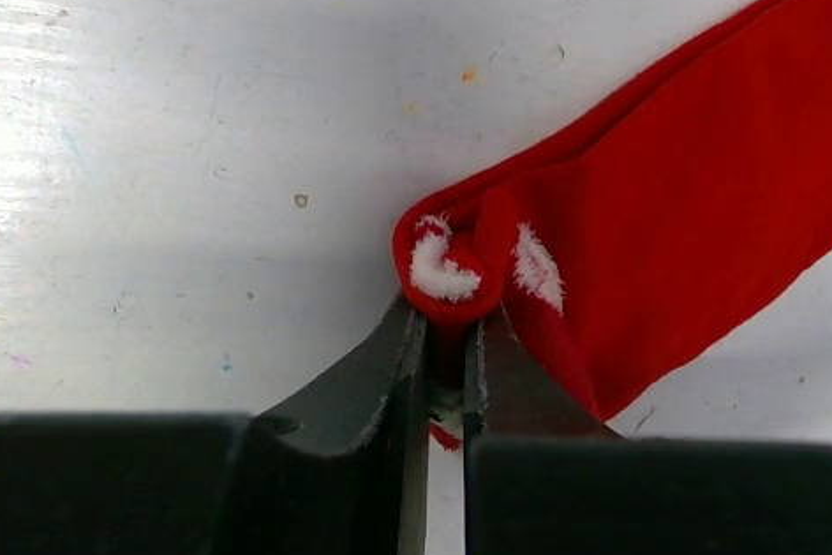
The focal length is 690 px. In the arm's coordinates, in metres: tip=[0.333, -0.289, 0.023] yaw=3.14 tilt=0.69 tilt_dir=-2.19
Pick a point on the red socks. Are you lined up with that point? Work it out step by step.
Red socks: at (769, 161)
Where the gripper would land if it went straight down: (435, 277)
Gap right in the picture ≈ 0.089 m
Gap up in the picture ≈ 0.021 m
Picture right, in the arm's axes = (cos(yaw), sin(yaw)) = (cos(3.14), sin(3.14)) = (-1.000, 0.002)
Picture up, in the arm's axes = (-sin(yaw), cos(yaw)) = (-0.002, -1.000)
Move = gap right · picture right + gap up · picture up = 0.089 · (-1.000, 0.002) + 0.021 · (-0.002, -1.000) = (-0.089, -0.021) m
Target = tip + move = (0.333, -0.289) + (-0.089, -0.021) = (0.244, -0.310) m
Distance to move = √((-0.089)² + (-0.021)²) = 0.091 m
Lined up (within 0.02 m)? 0.091 ≥ 0.02, so no
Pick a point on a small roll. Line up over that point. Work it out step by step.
Small roll: at (448, 263)
Where the gripper would land if it went straight down: (435, 277)
Gap right in the picture ≈ -0.004 m
Gap up in the picture ≈ 0.012 m
Picture right, in the arm's axes = (cos(yaw), sin(yaw)) = (cos(3.14), sin(3.14)) = (-1.000, 0.002)
Picture up, in the arm's axes = (-sin(yaw), cos(yaw)) = (-0.002, -1.000)
Move = gap right · picture right + gap up · picture up = -0.004 · (-1.000, 0.002) + 0.012 · (-0.002, -1.000) = (0.004, -0.012) m
Target = tip + move = (0.333, -0.289) + (0.004, -0.012) = (0.337, -0.301) m
Distance to move = √(0.004² + (-0.012)²) = 0.013 m
Lined up before moving (within 0.02 m)? 0.013 < 0.02, so yes
